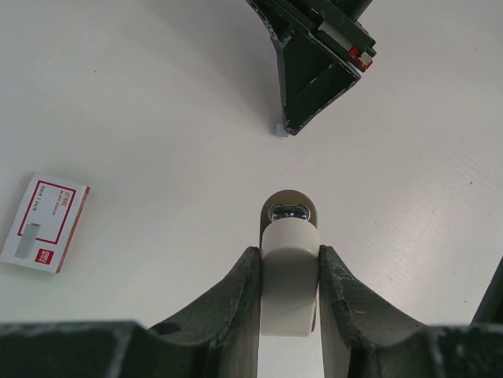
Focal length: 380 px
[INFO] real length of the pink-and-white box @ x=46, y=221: 6.8 cm
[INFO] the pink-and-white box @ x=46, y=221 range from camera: 27.7 cm
